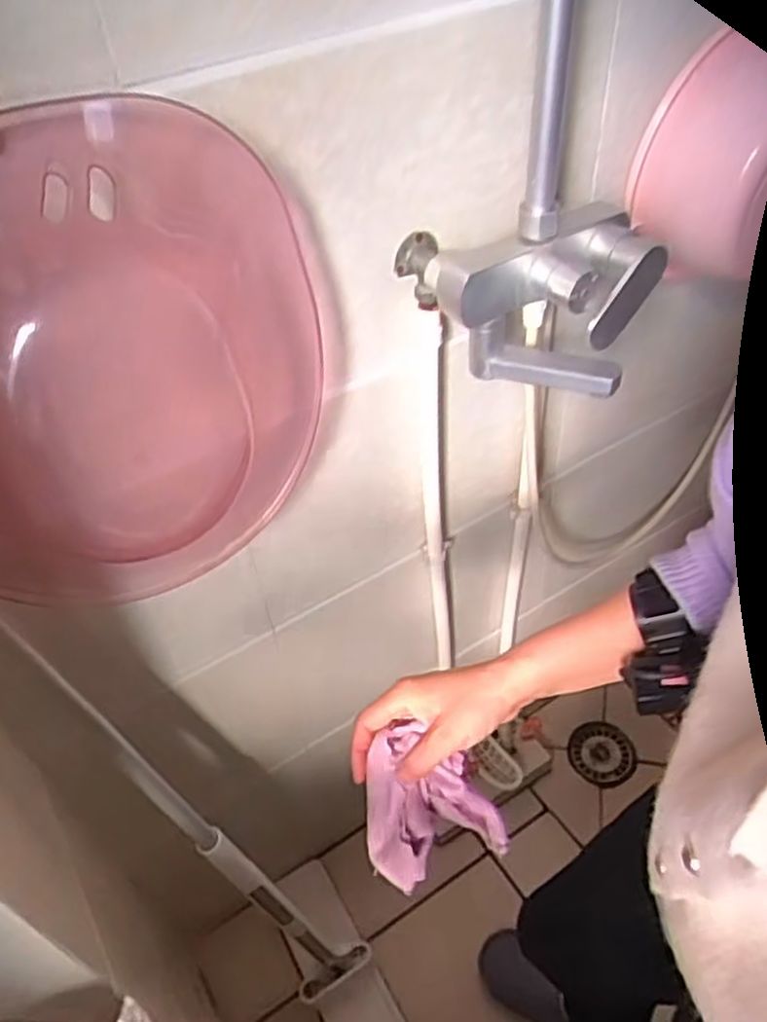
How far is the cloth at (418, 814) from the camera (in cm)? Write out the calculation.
Opposite edges: (411, 720), (411, 895)
Real span ≈ 12.9 cm
Span in pixels = 895 − 720 = 175 px
Focal length ≈ 770 px
Depth = focal length × real span ÷ span in pixels = 770 × 12.9 ÷ 175 = 56.8 cm
